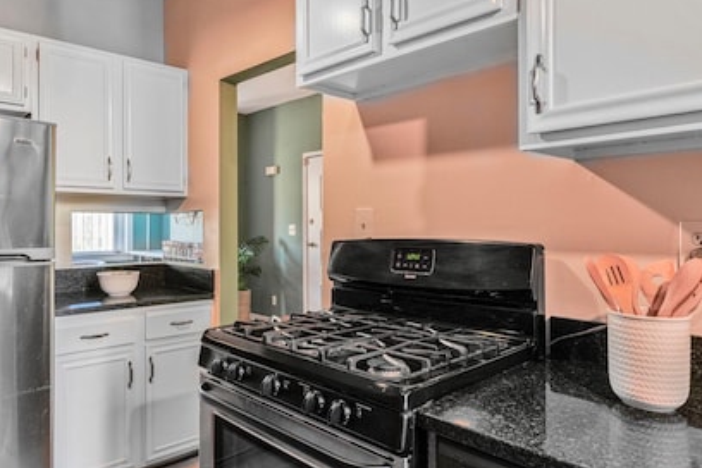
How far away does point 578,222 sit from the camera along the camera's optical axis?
148 cm

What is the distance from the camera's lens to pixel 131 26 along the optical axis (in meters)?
3.07

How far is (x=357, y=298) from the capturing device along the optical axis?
1.84 meters

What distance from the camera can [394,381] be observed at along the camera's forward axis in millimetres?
1042

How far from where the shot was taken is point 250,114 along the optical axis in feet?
20.8

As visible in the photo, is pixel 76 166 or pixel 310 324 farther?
pixel 76 166

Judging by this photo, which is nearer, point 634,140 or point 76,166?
point 634,140

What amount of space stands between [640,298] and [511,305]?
0.33 metres

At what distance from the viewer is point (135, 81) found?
275 centimetres

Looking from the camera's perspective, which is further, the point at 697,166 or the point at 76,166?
the point at 76,166

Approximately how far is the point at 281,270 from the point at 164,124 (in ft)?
10.5

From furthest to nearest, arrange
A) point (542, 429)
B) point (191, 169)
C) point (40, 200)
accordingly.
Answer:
point (191, 169) → point (40, 200) → point (542, 429)

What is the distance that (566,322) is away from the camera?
1.47 meters

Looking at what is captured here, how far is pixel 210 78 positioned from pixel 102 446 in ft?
6.79

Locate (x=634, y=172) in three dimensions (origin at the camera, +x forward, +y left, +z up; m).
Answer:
(1.38, -0.73, 0.16)

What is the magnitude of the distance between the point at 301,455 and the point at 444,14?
3.89 ft

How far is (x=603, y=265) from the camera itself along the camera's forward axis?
4.01 feet

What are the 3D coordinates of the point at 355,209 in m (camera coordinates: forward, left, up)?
(2.06, -0.01, 0.11)

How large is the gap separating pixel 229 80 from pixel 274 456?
85.1 inches

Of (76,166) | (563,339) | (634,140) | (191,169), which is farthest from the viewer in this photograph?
(191,169)

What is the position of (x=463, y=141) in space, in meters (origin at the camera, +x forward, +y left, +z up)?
(1.72, -0.37, 0.32)

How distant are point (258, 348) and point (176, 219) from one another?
2.01 meters

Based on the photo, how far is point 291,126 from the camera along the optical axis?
580 cm
